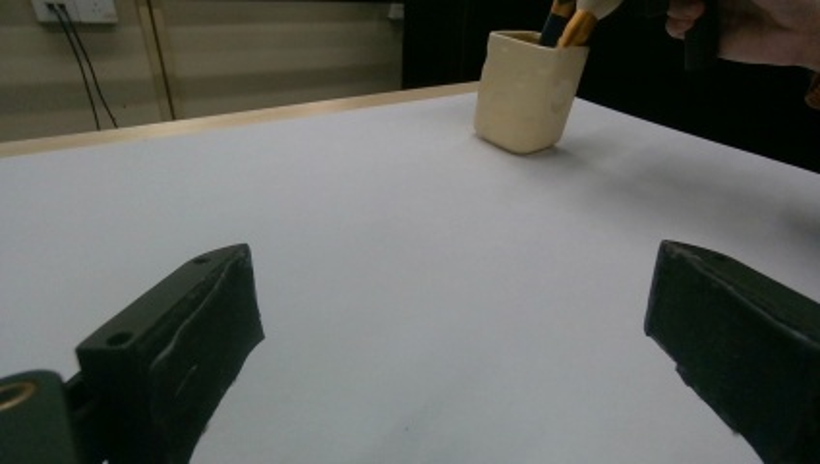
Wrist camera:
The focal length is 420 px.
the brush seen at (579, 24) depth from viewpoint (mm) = 398
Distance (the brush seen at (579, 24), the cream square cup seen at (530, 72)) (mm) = 67
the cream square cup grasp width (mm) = 95
